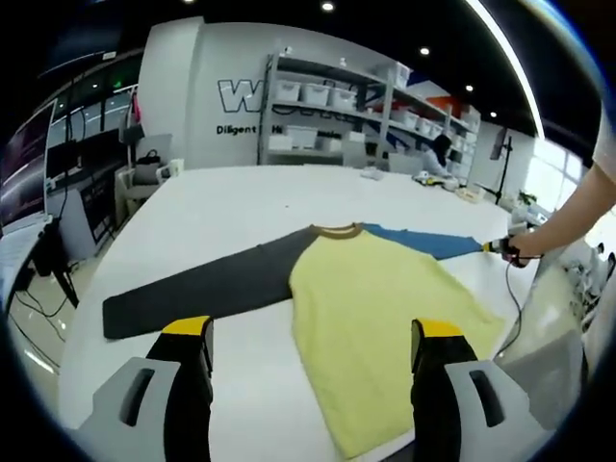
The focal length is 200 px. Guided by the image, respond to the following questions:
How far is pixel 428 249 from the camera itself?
452mm

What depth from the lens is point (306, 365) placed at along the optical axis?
0.644ft

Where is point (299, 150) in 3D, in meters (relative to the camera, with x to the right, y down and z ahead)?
(-0.133, -0.882, 2.153)

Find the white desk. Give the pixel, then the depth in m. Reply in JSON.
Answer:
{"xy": [231, 202], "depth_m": 0.575}

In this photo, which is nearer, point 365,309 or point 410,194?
point 365,309

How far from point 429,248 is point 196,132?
271.6 cm

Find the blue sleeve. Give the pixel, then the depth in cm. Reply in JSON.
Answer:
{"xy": [446, 244], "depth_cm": 48.7}

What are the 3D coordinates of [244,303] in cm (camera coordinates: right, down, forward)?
(-9.4, 10.4, 26.5)

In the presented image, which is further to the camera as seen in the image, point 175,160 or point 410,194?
point 410,194

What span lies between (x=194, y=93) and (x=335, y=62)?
2.010m

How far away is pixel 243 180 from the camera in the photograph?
791 mm

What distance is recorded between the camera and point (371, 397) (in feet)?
0.525

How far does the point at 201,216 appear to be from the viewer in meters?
0.479

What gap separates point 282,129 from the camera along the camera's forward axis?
2.500 meters

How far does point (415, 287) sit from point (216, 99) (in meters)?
2.776

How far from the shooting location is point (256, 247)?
0.387m

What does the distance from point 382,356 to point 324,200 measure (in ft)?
1.720

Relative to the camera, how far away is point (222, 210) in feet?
1.719

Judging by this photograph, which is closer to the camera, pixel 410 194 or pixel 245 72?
pixel 410 194
